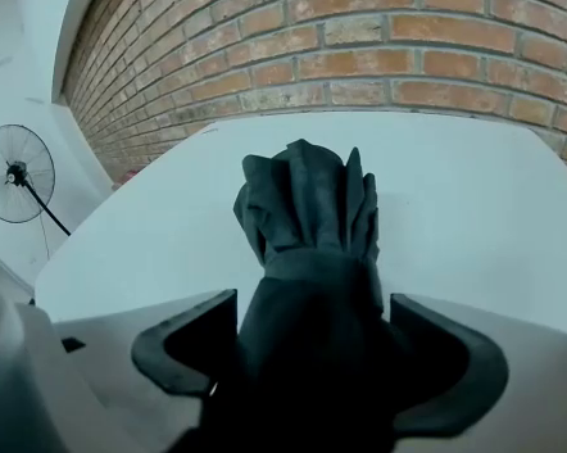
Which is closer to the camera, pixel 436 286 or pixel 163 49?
pixel 436 286

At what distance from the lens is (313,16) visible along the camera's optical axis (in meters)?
0.22

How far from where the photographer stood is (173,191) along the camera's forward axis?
0.30 meters

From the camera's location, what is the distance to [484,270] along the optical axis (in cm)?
9.7

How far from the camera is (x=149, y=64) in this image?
471 mm

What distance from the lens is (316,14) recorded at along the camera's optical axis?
22.1 centimetres

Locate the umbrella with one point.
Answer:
(304, 202)

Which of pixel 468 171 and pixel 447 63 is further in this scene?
pixel 447 63

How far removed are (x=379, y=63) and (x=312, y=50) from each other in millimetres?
132

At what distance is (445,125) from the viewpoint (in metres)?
0.23

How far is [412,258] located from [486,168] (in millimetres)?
171

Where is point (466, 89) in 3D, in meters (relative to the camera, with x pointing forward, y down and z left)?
(0.193, -0.229, -0.314)

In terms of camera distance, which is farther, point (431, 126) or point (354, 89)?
point (354, 89)

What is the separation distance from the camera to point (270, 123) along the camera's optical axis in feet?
1.27

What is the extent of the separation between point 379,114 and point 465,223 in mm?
271

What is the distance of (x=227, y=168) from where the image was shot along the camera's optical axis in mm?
297

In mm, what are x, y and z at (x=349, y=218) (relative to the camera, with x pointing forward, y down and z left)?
(114, -4, -40)

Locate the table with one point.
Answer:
[504,196]

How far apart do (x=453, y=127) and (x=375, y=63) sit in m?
0.18
